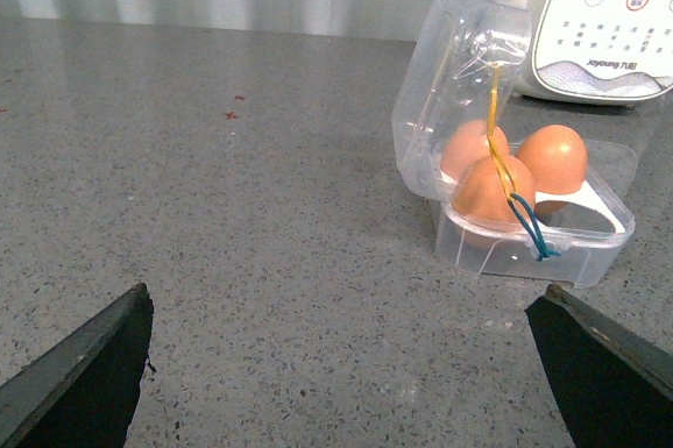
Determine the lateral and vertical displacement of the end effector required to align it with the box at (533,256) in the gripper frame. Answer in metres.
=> 0.111 metres to the right, 0.072 metres down.
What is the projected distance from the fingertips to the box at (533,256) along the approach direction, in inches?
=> 4.5 inches.
